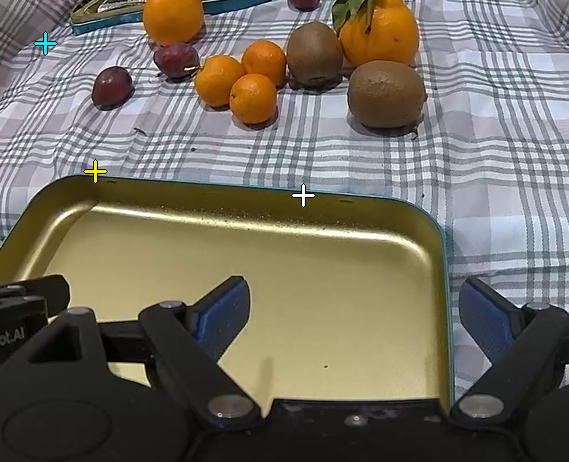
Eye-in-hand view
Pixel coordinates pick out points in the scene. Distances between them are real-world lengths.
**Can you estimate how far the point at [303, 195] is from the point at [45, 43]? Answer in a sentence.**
The real-world distance between the point at [45, 43] and the point at [303, 195] is approximately 0.481 meters.

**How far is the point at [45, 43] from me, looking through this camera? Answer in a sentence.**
The point at [45, 43] lies at roughly 0.497 meters from the camera.

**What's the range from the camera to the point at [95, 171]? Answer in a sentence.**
The point at [95, 171] has a depth from the camera of 0.332 meters.

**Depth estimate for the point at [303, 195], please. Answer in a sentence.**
From the viewpoint of this photo, the point at [303, 195] is 0.276 meters away.

